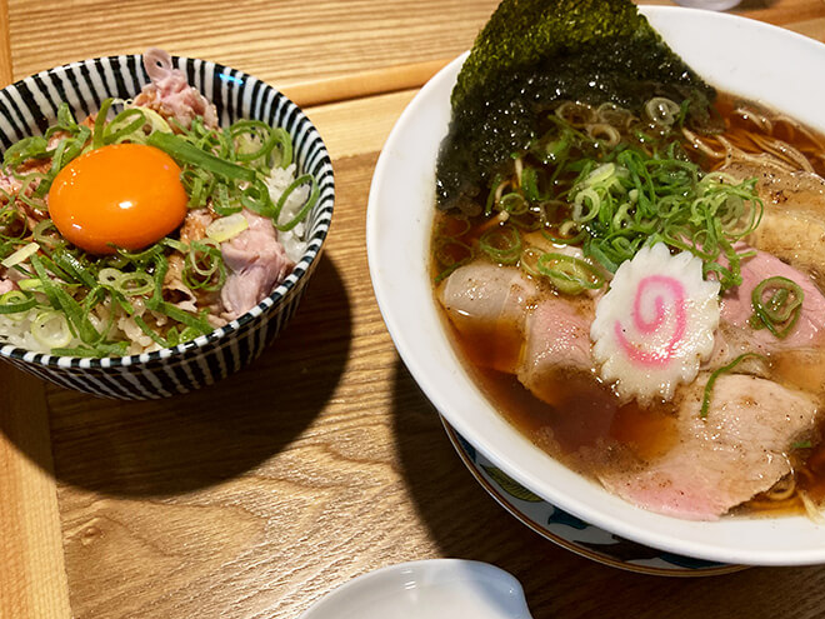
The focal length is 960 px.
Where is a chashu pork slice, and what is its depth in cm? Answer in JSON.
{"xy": [720, 449], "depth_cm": 27.4}
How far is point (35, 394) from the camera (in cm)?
31.3
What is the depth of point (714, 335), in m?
0.293
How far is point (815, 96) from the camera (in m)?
0.351
